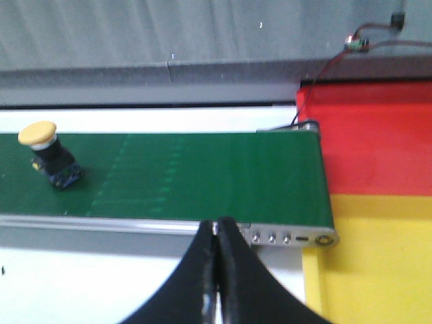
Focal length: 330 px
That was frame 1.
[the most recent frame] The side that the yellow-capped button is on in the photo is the left.
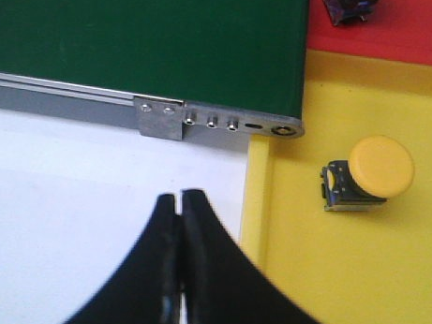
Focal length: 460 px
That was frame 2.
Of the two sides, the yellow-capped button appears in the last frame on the right.
